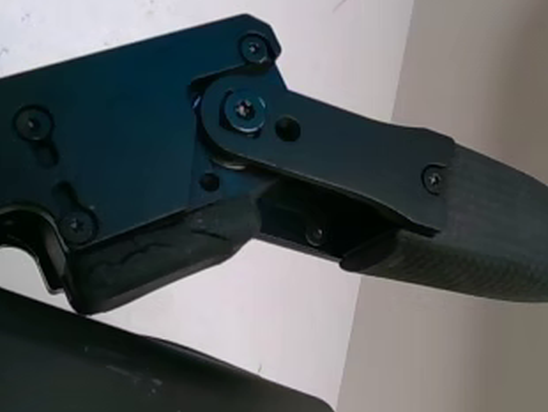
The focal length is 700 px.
Prompt: the depth at pixel (x=23, y=0)? [cm]
Response: 27.2 cm.

Prompt: the depth at pixel (x=458, y=373)? [cm]
Response: 68.6 cm.

Prompt: the depth at pixel (x=524, y=105)? [cm]
Response: 80.1 cm.

